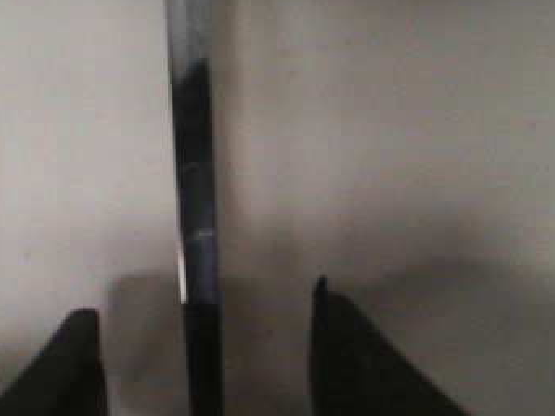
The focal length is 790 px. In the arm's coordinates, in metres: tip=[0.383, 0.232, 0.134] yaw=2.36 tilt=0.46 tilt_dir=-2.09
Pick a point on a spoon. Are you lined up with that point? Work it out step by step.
Spoon: pixel (201, 254)
Where the gripper would land: (223, 347)
Offset right in the picture ≈ -0.003 m
Offset up in the picture ≈ 0.016 m
Picture right, in the arm's axes = (cos(yaw), sin(yaw)) = (cos(2.36), sin(2.36)) = (-0.710, 0.704)
Picture up, in the arm's axes = (-sin(yaw), cos(yaw)) = (-0.704, -0.710)
Move = offset right · picture right + offset up · picture up = -0.003 · (-0.710, 0.704) + 0.016 · (-0.704, -0.710) = (-0.009, -0.013) m
New position = tip + move = (0.383, 0.232) + (-0.009, -0.013) = (0.374, 0.219) m
Length of the move = √((-0.009)² + (-0.013)²) = 0.016 m
Lined up (within 0.02 m)? 0.016 < 0.02, so yes
